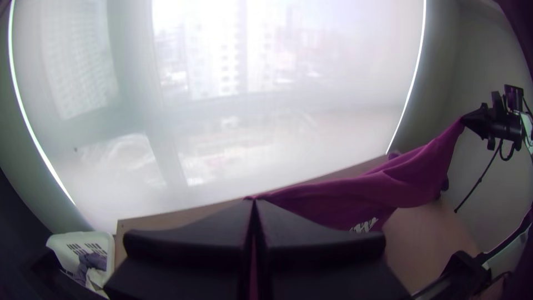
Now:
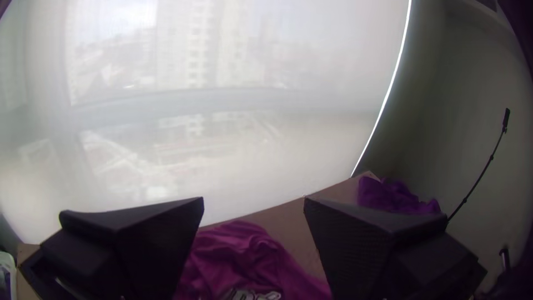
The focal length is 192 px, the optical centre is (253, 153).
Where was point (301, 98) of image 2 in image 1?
[345, 96]
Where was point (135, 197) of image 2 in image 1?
[227, 172]
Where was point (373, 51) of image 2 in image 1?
[395, 55]
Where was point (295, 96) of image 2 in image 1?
[341, 95]
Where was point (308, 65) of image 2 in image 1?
[349, 73]
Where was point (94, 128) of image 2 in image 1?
[204, 121]
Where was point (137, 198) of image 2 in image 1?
[228, 173]
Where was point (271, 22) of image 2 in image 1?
[324, 46]
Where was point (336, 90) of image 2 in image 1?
[369, 89]
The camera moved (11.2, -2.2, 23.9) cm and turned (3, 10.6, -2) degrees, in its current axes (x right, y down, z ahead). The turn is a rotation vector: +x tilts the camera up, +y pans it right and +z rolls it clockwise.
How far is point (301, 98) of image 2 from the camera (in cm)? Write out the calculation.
Match in image 1: (345, 96)
Lens distortion: too large to triangulate
Depth: about 56.1 cm
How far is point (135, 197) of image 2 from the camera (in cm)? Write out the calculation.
Match in image 1: (227, 172)
Lens distortion: too large to triangulate
Depth: about 49.7 cm
